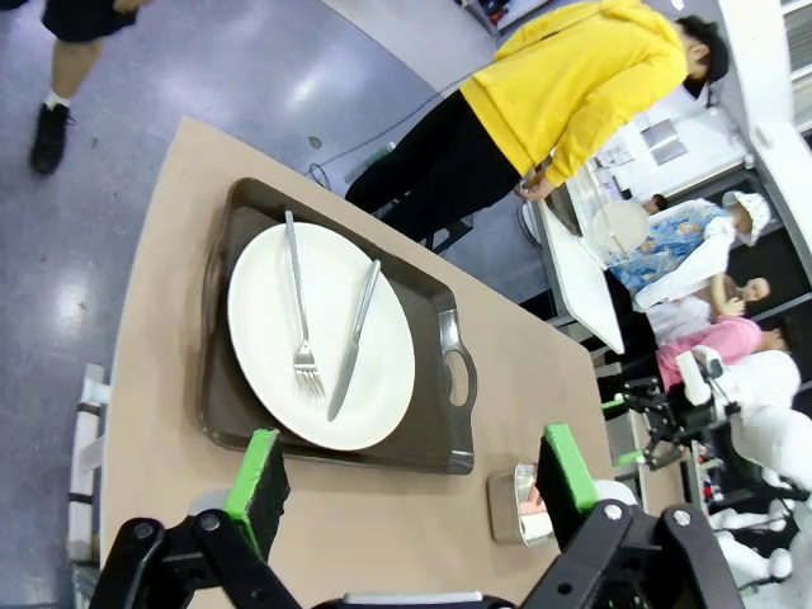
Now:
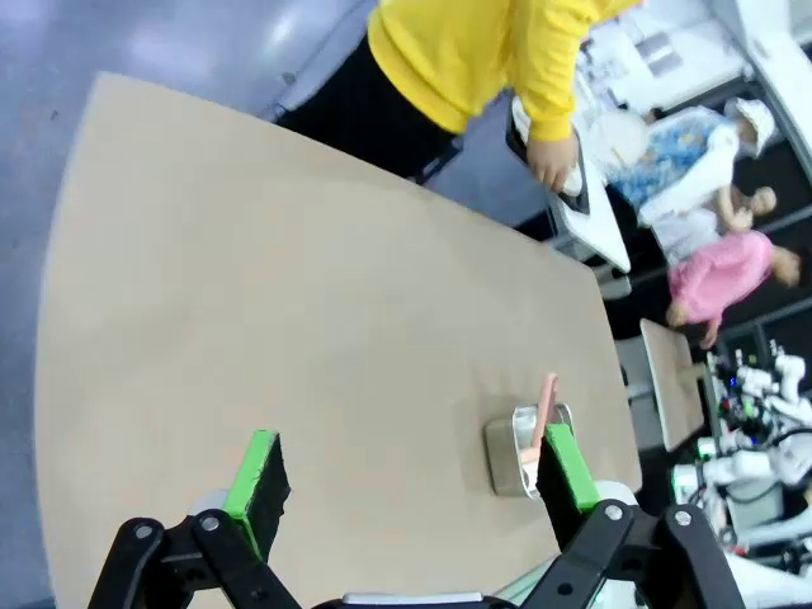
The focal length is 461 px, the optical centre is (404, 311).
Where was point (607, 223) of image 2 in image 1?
[604, 305]
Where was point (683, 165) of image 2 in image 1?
[680, 255]
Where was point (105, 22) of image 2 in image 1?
[149, 60]
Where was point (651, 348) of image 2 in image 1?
[638, 433]
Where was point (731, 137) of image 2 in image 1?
[727, 228]
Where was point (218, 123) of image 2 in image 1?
[281, 182]
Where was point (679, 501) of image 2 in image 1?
hidden
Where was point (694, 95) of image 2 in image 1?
[695, 183]
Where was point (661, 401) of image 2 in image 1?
[644, 482]
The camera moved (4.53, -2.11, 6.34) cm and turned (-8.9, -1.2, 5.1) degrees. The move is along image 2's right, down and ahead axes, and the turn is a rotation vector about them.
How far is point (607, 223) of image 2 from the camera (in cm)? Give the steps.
Same point in image 1: (604, 305)
Lens distortion: too large to triangulate
Estimated depth: about 152.9 cm
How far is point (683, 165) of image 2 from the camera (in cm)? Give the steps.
Same point in image 1: (680, 255)
Lens distortion: too large to triangulate
Estimated depth: about 154.1 cm
